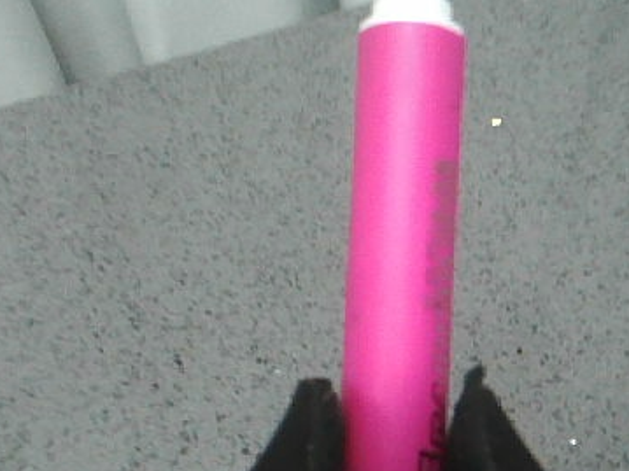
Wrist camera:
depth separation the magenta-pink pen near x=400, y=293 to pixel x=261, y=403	20.5 centimeters
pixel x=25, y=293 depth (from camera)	35.4 centimeters
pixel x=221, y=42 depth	46.3 centimeters
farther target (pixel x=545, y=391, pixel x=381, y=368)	Pixel x=545, y=391
